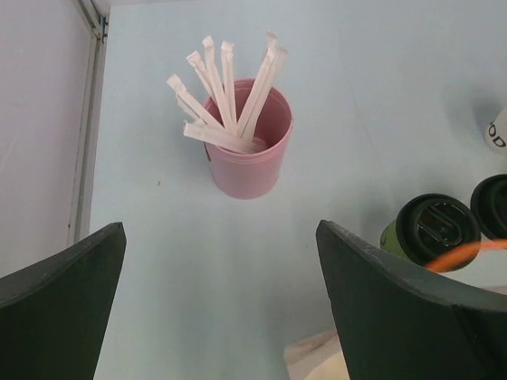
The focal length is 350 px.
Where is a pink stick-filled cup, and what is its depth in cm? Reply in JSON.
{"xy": [244, 176], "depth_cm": 45.7}
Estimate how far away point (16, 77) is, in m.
0.46
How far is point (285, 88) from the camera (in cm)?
60.1
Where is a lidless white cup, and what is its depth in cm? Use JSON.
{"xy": [498, 136], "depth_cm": 52.1}
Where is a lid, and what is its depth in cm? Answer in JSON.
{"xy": [492, 199], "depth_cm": 40.0}
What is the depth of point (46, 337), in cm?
8.2
